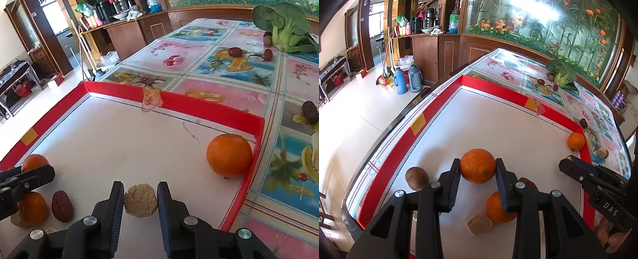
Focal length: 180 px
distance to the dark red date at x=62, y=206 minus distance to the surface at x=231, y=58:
-0.5 ft
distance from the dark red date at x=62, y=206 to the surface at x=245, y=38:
1.5 ft
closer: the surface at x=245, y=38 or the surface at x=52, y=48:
the surface at x=245, y=38
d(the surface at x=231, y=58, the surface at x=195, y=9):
3.5 ft
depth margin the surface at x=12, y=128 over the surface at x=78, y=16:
2.1 ft
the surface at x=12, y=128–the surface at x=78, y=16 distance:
6.6 ft
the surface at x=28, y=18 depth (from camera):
7.5 ft
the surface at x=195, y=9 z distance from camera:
3.5 ft
